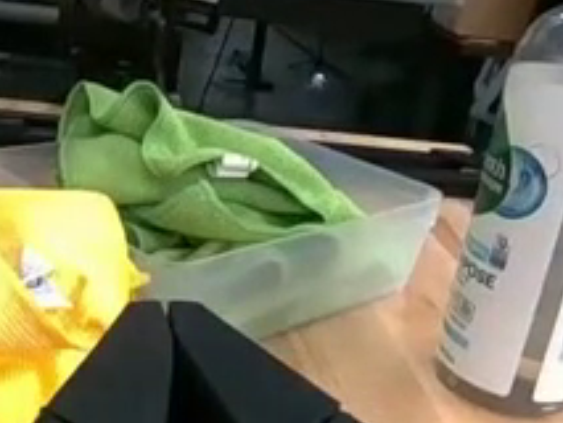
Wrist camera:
Prompt: What's the depth to point (315, 199) (cm)?
Response: 53.2

Prompt: Please determine how far apart point (40, 215) and point (315, 199) are. [cm]
Response: 21.0

Prompt: For the log: distance between point (9, 152) and point (376, 218) (cm)?
Response: 23.1

Prompt: Which one is closer up, point (429, 337) or point (40, 215)?
Response: point (40, 215)

Prompt: Between point (85, 204) and point (453, 260), what's closest to the camera?
Response: point (85, 204)

